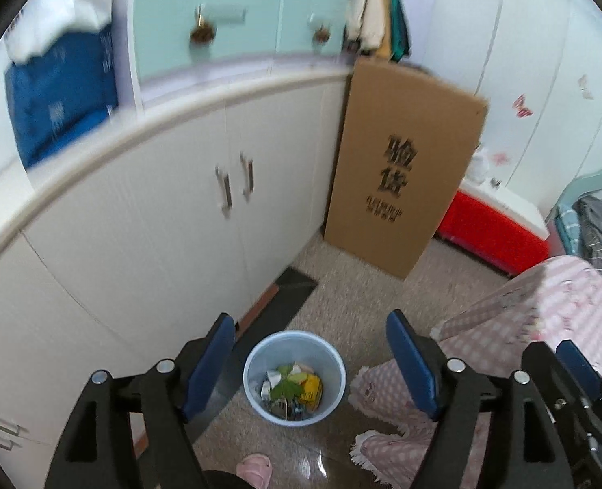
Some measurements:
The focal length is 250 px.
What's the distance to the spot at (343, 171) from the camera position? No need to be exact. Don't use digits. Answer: Ninety-one centimetres.
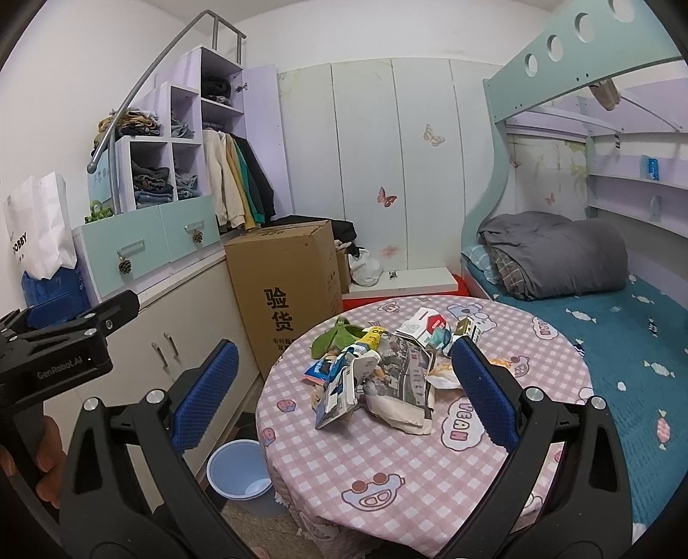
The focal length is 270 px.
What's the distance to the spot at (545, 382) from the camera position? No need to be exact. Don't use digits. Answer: Twenty-nine centimetres.
